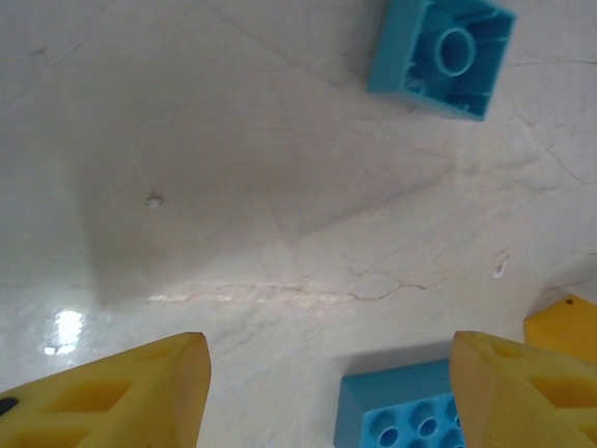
Q1. If the image were spun half a turn in its own plane, would the small blue brick at (446,35) lie to the right or left of the yellow brick at (574,328)?
A1. right

Q2. Suppose the yellow brick at (574,328) were placed in the small blue brick at (446,35)'s spot. Would it appear smaller in the camera image than it does now?
A2. no

Q3. In 'from the camera, the yellow brick at (574,328) is on the ___ of the small blue brick at (446,35)', which option is correct, left or right?
A3. right

